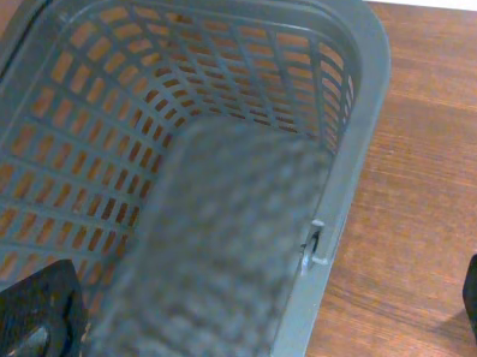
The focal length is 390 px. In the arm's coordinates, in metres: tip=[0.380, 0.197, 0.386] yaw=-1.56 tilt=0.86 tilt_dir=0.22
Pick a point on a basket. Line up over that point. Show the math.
Basket: at (149, 51)
Spot straight below the gripper: (323, 287)
Offset right in the image ≈ -0.187 m
Offset up in the image ≈ 0.236 m
Image right, in the arm's axes = (cos(yaw), sin(yaw)) = (cos(-1.56), sin(-1.56)) = (0.011, -1.000)
Image up, in the arm's axes = (-sin(yaw), cos(yaw)) = (1.000, 0.011)
Move = offset right · image right + offset up · image up = -0.187 · (0.011, -1.000) + 0.236 · (1.000, 0.011) = (0.234, 0.190) m
Goal = tip + move = (0.380, 0.197) + (0.234, 0.190) = (0.614, 0.387) m
Length of the move = √(0.234² + 0.190²) = 0.301 m
Lined up before the move (within 0.02 m)? 0.301 ≥ 0.02, so no
